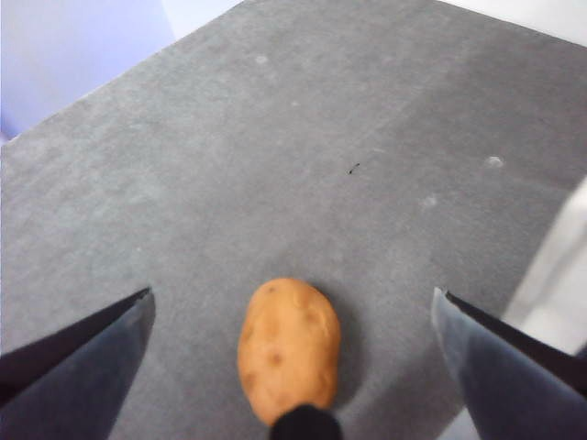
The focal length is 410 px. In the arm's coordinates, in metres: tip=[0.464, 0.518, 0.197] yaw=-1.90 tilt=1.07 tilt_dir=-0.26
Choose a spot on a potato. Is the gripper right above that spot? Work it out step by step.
Potato: at (289, 349)
Where the gripper would land: (325, 409)
Gap right in the image ≈ -0.019 m
Gap up in the image ≈ 0.027 m
Image right, in the arm's axes = (cos(yaw), sin(yaw)) = (cos(-1.90), sin(-1.90)) = (-0.323, -0.946)
Image up, in the arm's axes = (-sin(yaw), cos(yaw)) = (0.946, -0.323)
Move = gap right × image right + gap up × image up = -0.019 × (-0.323, -0.946) + 0.027 × (0.946, -0.323) = (0.032, 0.009) m
Target = tip + move = (0.464, 0.518) + (0.032, 0.009) = (0.496, 0.527) m
Distance to move = √(0.032² + 0.009²) = 0.033 m
Lined up (within 0.02 m)? 0.033 ≥ 0.02, so no
